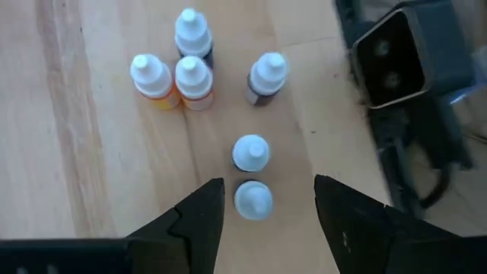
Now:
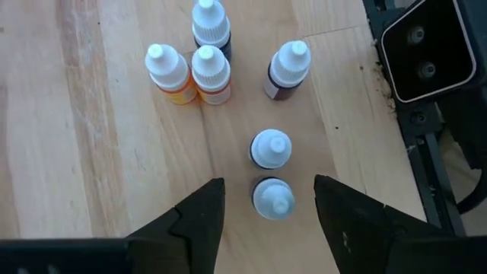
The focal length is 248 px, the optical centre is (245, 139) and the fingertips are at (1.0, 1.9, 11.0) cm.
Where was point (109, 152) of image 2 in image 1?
[93, 157]
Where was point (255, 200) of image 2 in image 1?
[237, 202]
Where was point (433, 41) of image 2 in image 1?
[395, 54]
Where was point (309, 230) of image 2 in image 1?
[286, 230]
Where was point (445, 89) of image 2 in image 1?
[406, 98]
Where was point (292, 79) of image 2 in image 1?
[270, 88]
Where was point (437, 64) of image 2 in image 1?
[399, 75]
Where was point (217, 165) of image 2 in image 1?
[200, 168]
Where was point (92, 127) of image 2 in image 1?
[75, 132]
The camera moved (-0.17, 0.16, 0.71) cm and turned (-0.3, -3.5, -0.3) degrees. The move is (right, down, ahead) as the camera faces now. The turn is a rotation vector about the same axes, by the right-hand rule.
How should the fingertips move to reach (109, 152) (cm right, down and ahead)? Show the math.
In image 1: (93, 157)
Lens distortion: small
Without the rotation = (93, 157) rotated by (0.3, 3.5, 0.3) degrees = (113, 154)
Shift in x = 113 - 109 = 4 px, too small to triangulate
Depth by eye ≈ 13.7 cm
Right of the camera = (x - centre x) · depth / focal length = (109 - 245) · 13.7 / 248 = -7.5 cm
Down from the camera = (y - centre y) · depth / focal length = (152 - 139) · 13.7 / 248 = 0.7 cm
Offset = (right, down, depth) - fingertips = (-7.5, 0.7, 13.7) - (1.0, 1.9, 11.0) = (-8.5, -1.2, 2.7) cm
Would the fingertips close on that exact spot? no
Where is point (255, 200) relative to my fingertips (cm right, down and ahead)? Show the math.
In image 1: (237, 202)
Lens distortion: small
Without the rotation = (237, 202) rotated by (0.3, 3.5, 0.3) degrees = (252, 201)
Shift in x = 252 - 255 = -3 px, too small to triangulate
Depth by eye ≈ 10.3 cm
Right of the camera = (x - centre x) · depth / focal length = (255 - 245) · 10.3 / 248 = 0.4 cm
Down from the camera = (y - centre y) · depth / focal length = (200 - 139) · 10.3 / 248 = 2.5 cm
Offset = (right, down, depth) - fingertips = (0.4, 2.5, 10.3) - (1.0, 1.9, 11.0) = (-0.6, 0.6, -0.7) cm
Would the fingertips close on that exact spot? yes
